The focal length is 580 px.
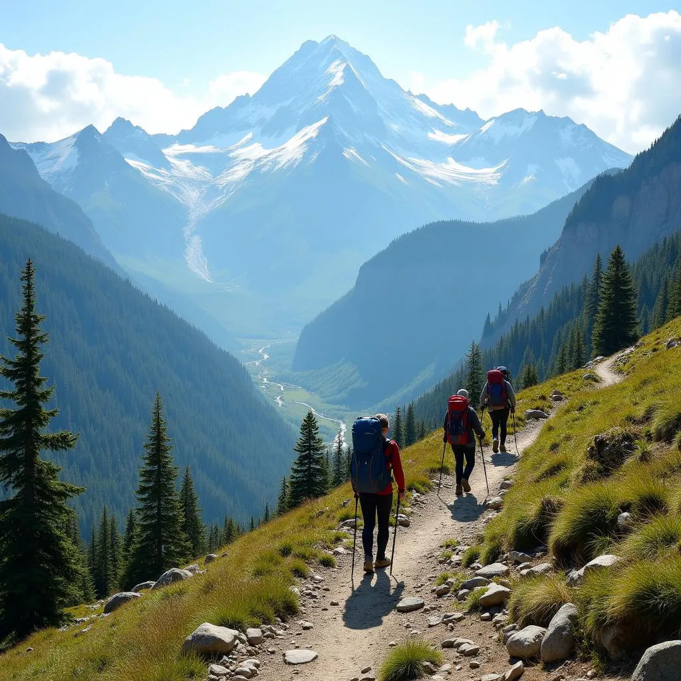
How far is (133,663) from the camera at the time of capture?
29.0ft

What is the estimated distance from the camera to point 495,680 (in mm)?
6848

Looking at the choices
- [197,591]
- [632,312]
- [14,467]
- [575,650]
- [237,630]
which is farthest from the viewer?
[632,312]

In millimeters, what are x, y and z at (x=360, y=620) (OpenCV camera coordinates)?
(336, 4806, 10008)

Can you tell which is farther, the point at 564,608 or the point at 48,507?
the point at 48,507

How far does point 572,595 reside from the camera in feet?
23.2

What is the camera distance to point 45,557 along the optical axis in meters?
26.5

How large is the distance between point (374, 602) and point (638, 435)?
5.77 meters

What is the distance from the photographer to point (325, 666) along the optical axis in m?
8.67

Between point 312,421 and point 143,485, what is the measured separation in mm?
14750

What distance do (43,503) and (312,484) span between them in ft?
83.3

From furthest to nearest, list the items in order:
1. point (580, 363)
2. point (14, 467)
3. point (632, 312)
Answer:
1. point (580, 363)
2. point (632, 312)
3. point (14, 467)

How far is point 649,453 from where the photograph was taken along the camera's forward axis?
9641mm

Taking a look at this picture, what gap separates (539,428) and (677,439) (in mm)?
15932

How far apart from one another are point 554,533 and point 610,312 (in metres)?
58.4

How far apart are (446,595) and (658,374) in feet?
32.2

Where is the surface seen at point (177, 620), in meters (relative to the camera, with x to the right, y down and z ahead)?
(-2.82, 4.84, 10.11)

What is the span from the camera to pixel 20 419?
2603 centimetres

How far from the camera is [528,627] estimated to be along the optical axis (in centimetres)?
719

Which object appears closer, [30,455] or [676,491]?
[676,491]

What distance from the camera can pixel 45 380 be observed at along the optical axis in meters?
27.3

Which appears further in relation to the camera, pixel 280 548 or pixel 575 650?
pixel 280 548

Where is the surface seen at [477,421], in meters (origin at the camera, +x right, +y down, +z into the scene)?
(4.00, 2.36, 17.02)
